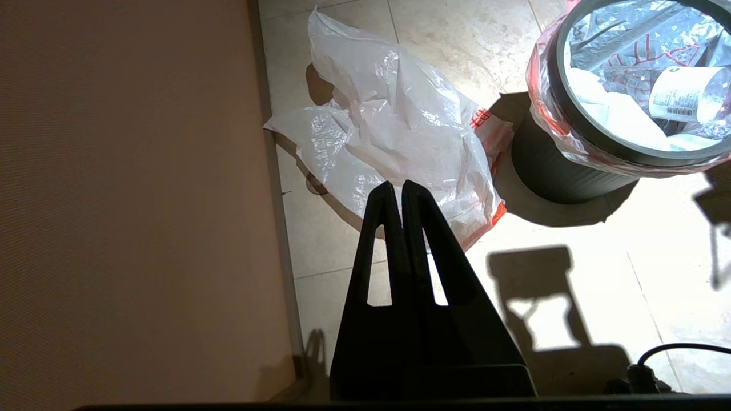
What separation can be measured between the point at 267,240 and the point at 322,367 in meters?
0.247

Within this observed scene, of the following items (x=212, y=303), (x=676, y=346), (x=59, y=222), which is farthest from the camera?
(x=676, y=346)

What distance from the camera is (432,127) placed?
56.7cm

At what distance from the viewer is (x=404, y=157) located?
1.928ft

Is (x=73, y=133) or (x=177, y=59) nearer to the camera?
(x=73, y=133)

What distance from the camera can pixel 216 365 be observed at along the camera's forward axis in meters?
0.366

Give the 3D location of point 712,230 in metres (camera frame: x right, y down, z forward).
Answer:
(0.636, 0.031, 0.665)

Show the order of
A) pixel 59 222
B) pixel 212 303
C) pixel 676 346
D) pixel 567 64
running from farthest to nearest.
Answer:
pixel 676 346 > pixel 567 64 > pixel 212 303 > pixel 59 222

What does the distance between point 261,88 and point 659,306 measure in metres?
0.858

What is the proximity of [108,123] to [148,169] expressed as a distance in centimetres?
4.9

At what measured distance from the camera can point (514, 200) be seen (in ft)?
2.360

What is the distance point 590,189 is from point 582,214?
0.104 m

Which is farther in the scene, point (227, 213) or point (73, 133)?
point (227, 213)

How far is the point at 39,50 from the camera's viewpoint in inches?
9.24

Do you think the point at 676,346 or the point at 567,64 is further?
the point at 676,346

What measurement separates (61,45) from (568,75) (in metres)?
0.524

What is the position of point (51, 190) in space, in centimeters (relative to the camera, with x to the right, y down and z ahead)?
(-17.9, -1.4, 21.8)

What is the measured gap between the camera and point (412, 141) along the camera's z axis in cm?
57.6

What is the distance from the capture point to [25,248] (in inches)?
7.78

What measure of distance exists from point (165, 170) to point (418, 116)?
1.208 feet

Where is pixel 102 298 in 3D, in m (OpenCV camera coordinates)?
(-0.164, 0.054, 0.240)

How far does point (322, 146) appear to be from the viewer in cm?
69.1

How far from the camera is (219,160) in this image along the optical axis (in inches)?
18.45
